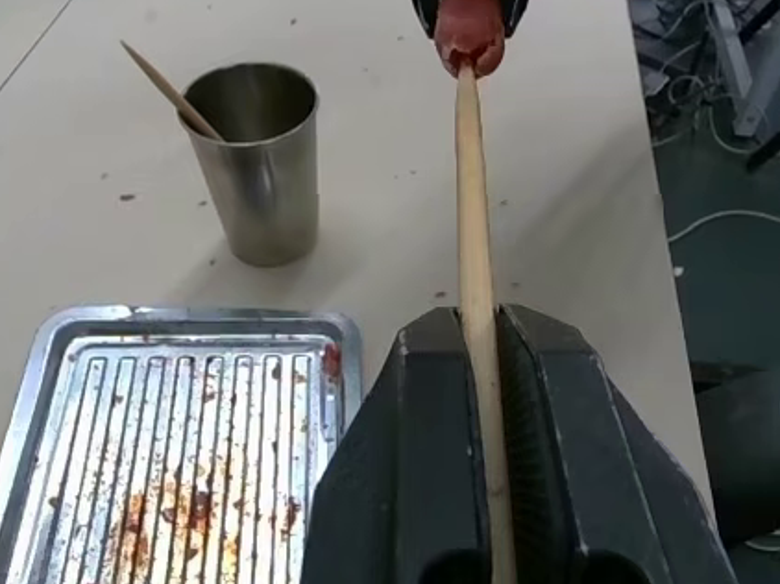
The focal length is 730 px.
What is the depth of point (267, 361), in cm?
31.2
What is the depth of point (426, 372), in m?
0.07
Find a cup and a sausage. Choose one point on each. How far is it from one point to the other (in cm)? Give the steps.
Cup: pixel (261, 106), depth ≈ 33.8 cm
Sausage: pixel (470, 24), depth ≈ 16.1 cm
Offset across the image ≈ 9.0 cm
Depth offset = 33.8 - 16.1 = 17.7 cm
Distance = √(offset across the image² + depth offset²) = √(9.0² + 17.7²) = 19.9 cm
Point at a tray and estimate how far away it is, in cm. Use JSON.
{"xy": [134, 579], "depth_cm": 25.2}
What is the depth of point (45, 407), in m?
0.30
